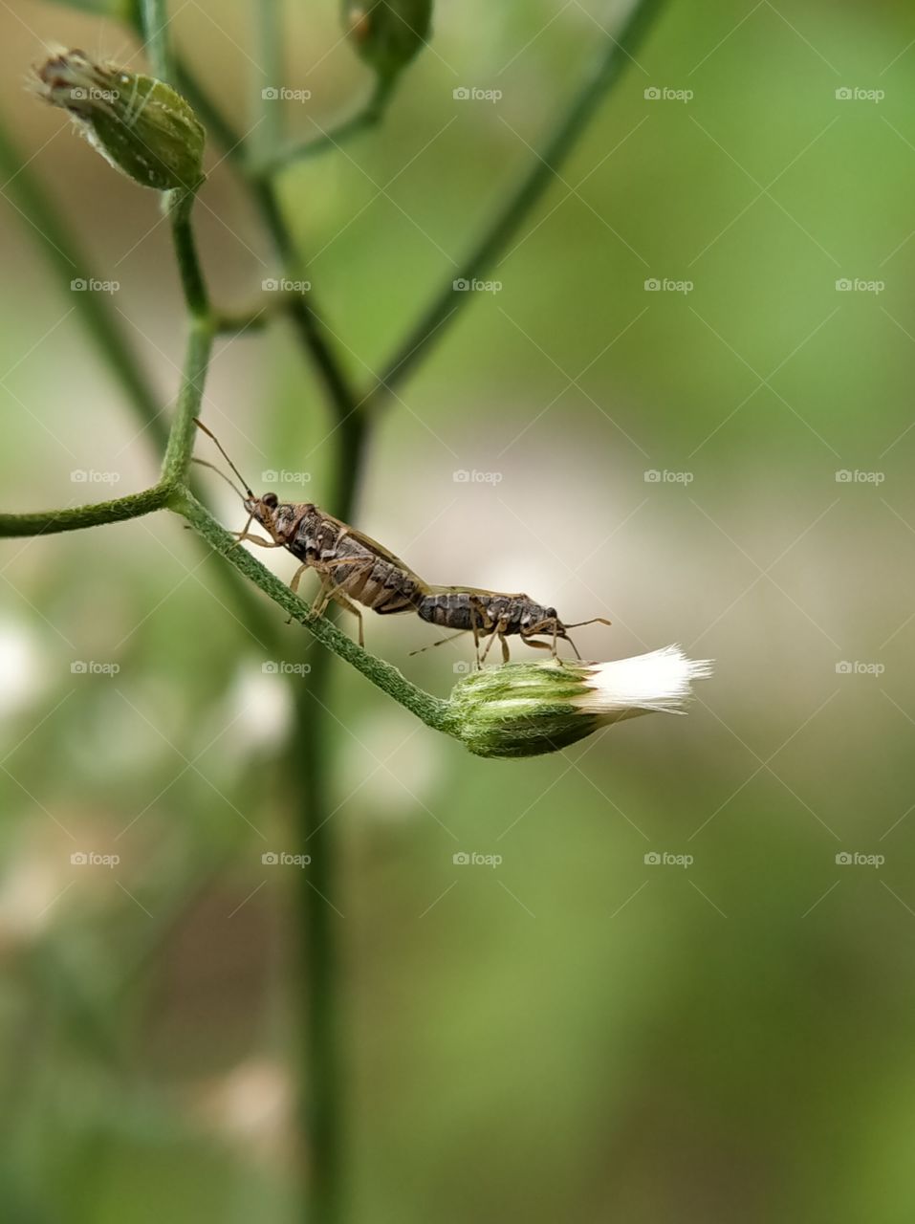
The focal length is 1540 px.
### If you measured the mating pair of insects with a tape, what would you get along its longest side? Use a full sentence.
A ruler laid along the mating pair of insects would read about 0.4 inches.

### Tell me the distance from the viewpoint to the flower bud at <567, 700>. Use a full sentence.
The camera is separated from the flower bud at <567, 700> by 1.4 inches.

